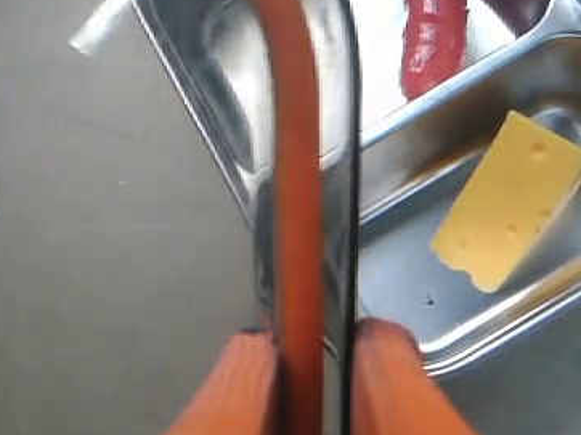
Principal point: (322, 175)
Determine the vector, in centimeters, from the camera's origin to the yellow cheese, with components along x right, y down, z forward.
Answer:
(7.6, 0.2, 29.5)
